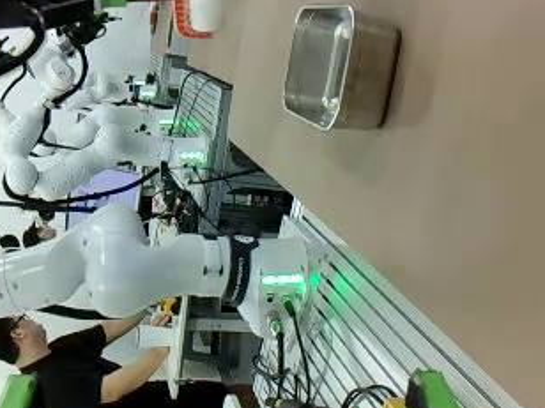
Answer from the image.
Euclidean the spot at (517, 373)–the spot at (337, 251) (cm):
66.7
nearest to cam (the spot at (475, 391)|the spot at (501, 242)):
spot at (501, 242)
the spot at (344, 92) depth (from camera) (cm):
60.1
measured depth of the spot at (409, 158) (cm):
58.3
the spot at (517, 373) vs the spot at (337, 251) farther:
spot at (337, 251)
measured depth of the spot at (537, 73) (cm):
41.9
the spot at (344, 92) distance from the spot at (409, 158) (cm):
8.8
